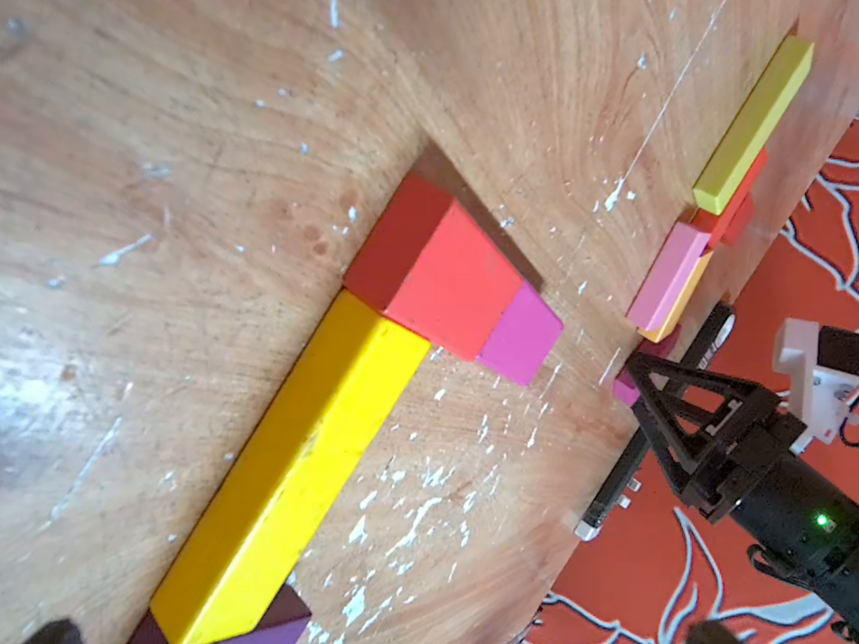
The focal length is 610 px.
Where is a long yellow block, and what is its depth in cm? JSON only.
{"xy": [360, 359], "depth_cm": 14.2}
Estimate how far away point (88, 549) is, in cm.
12.6
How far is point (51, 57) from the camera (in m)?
0.078
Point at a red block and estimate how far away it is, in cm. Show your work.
Location: (433, 273)
Edge pixels: (403, 325), (471, 219)
Size in the image = √((471 − 403)² + (325 − 219)²) = 126 px
Actual size ≈ 2.9 cm
Depth = focal length × actual size ÷ size in the image = 610 × 2.9 ÷ 126 = 14.0 cm
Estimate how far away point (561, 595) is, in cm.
80.5
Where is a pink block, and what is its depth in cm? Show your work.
Location: (528, 330)
Edge pixels: (501, 375), (544, 304)
Size in the image = √((544 − 501)² + (375 − 304)²) = 83 px
Actual size ≈ 2.7 cm
Depth = focal length × actual size ÷ size in the image = 610 × 2.7 ÷ 83 = 19.8 cm
